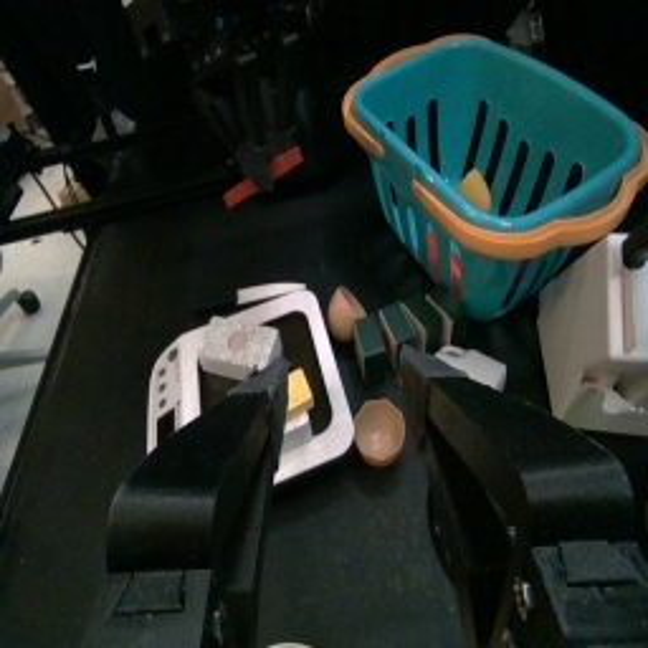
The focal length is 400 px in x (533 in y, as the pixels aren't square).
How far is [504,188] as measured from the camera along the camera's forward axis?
451 mm

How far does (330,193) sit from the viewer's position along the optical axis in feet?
1.860

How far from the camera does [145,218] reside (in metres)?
0.611

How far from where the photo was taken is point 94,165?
30.18 inches

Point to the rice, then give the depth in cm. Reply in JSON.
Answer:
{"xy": [249, 360], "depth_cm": 35.7}

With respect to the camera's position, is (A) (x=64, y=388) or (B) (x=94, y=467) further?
(A) (x=64, y=388)

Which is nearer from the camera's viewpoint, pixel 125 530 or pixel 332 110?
pixel 125 530

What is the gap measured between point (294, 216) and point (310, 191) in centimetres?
4.6

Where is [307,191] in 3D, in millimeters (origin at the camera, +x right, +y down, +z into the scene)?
(-27, -143, 577)

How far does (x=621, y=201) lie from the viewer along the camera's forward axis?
0.950 ft

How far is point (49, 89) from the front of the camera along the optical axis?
73.2 cm

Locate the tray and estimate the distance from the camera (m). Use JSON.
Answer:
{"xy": [337, 413], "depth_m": 0.338}

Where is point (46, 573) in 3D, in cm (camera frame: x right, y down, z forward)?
(-23.5, 15.8, 33.0)

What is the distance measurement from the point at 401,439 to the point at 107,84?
2.284 feet

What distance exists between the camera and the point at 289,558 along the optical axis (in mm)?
310

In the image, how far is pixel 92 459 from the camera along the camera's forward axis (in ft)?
1.266

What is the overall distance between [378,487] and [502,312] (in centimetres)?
17.8

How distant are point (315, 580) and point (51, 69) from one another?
0.803 metres
